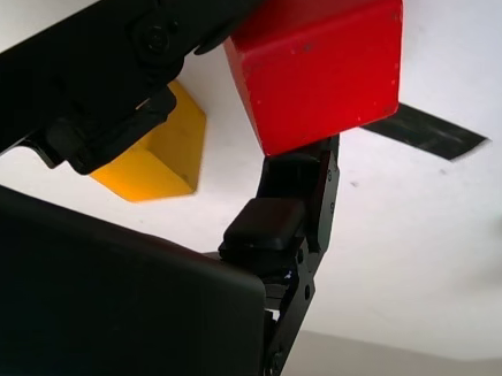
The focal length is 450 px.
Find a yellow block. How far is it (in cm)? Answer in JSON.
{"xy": [161, 167], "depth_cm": 21.2}
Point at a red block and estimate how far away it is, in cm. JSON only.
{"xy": [340, 9], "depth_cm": 11.7}
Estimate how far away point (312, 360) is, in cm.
83.6
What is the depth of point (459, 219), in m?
0.341
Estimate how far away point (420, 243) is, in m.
0.390
